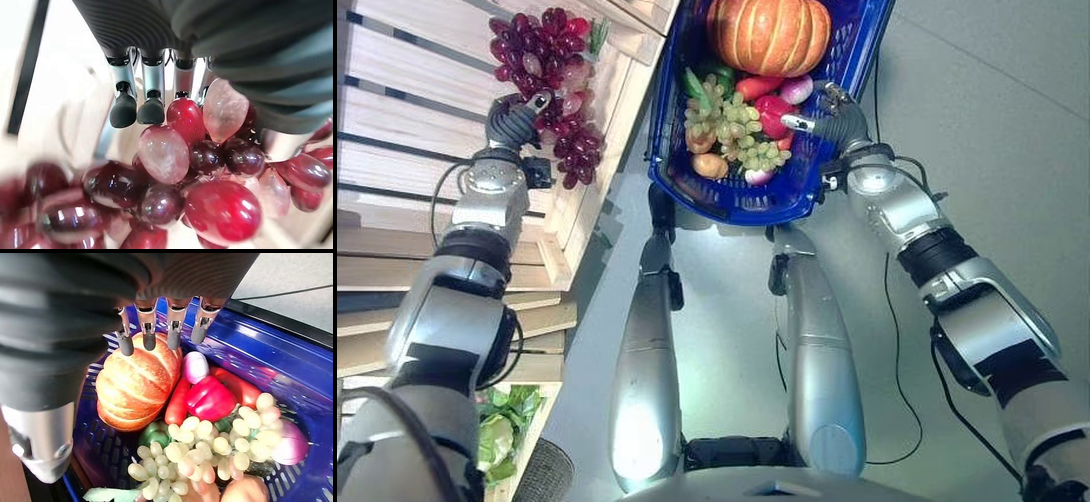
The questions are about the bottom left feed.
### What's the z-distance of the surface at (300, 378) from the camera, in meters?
0.163

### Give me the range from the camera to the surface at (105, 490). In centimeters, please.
20.2

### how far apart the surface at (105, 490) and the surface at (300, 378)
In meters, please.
0.248

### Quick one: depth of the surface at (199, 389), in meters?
0.270

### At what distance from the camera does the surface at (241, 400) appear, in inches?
10.6

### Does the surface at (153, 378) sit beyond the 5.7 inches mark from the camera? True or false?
True

